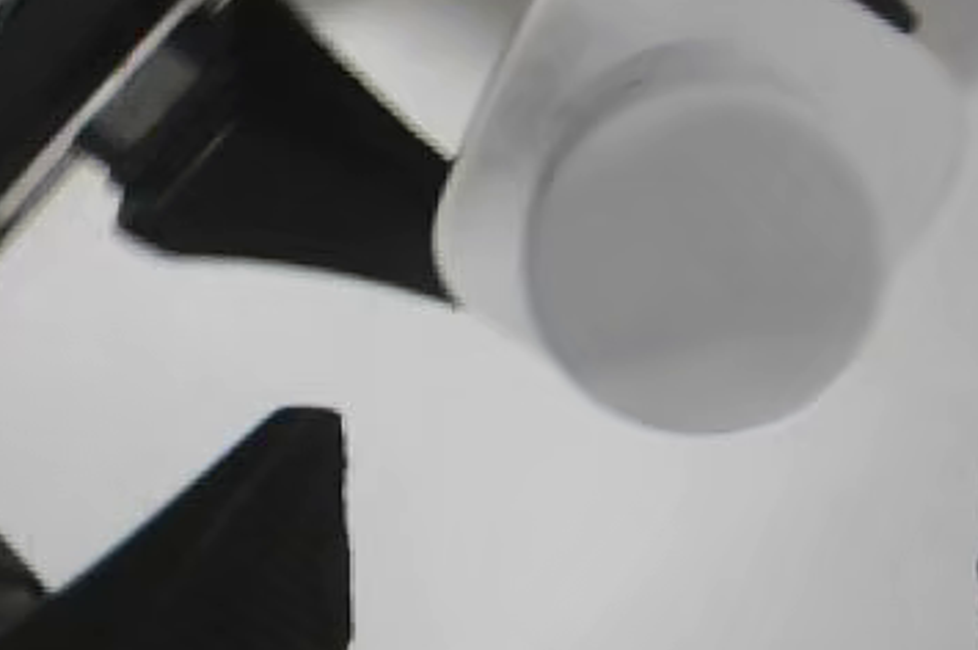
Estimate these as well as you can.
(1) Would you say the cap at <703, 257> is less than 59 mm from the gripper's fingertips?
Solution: yes
